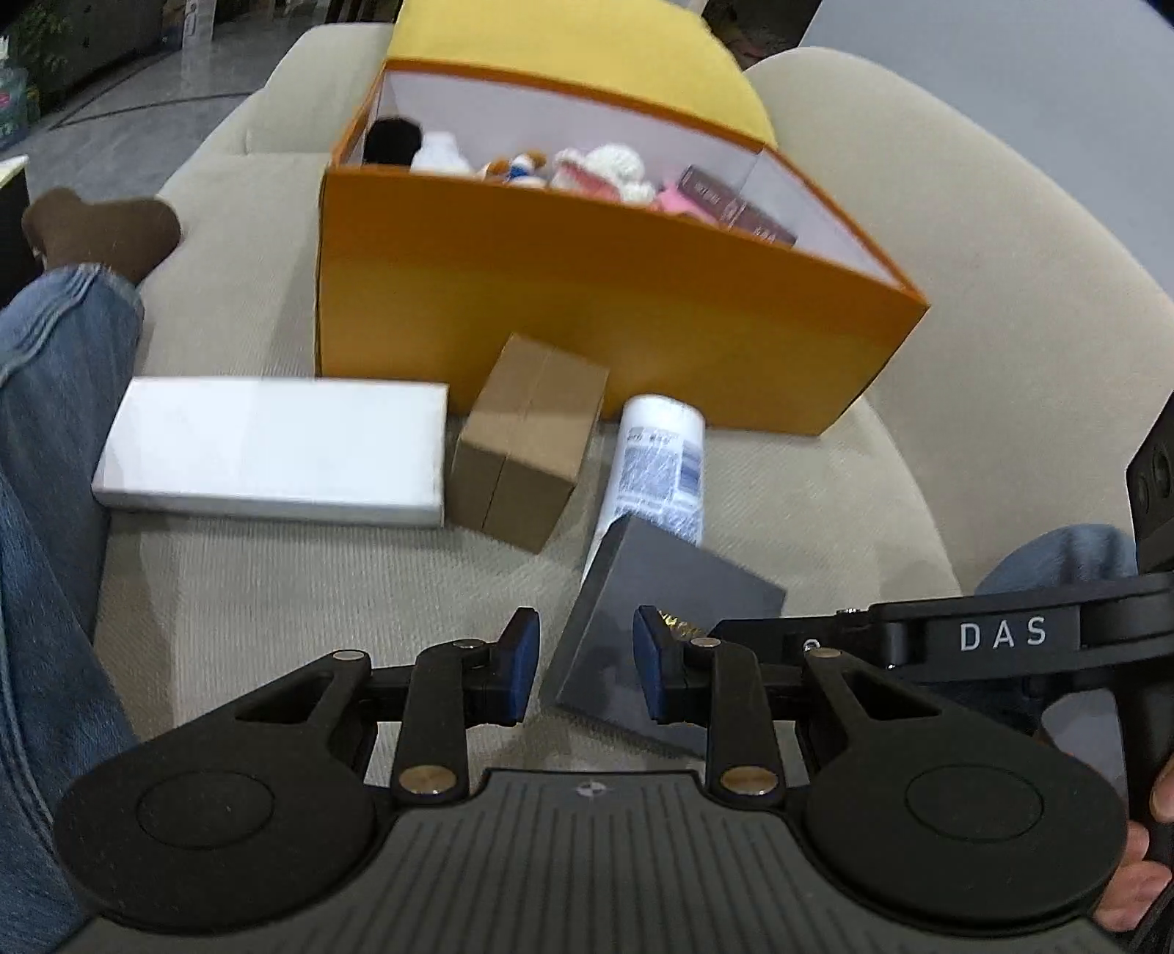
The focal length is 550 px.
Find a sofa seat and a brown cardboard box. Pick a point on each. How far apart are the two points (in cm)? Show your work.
Sofa seat: at (806, 515), depth: about 30.6 cm
Brown cardboard box: at (525, 441), depth: about 17.8 cm
Gap across the image: about 15.1 cm
Depth gap = 30.6 - 17.8 = 12.8 cm
Total distance = sqrt(gap across the image^2 + depth gap^2) = sqrt(15.1^2 + 12.8^2) = 19.8 cm
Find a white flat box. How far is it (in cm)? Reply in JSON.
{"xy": [271, 452], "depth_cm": 17.8}
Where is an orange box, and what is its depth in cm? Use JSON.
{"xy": [588, 307], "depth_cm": 20.1}
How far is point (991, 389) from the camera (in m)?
0.34
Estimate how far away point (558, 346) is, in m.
0.21
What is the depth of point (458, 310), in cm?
18.7
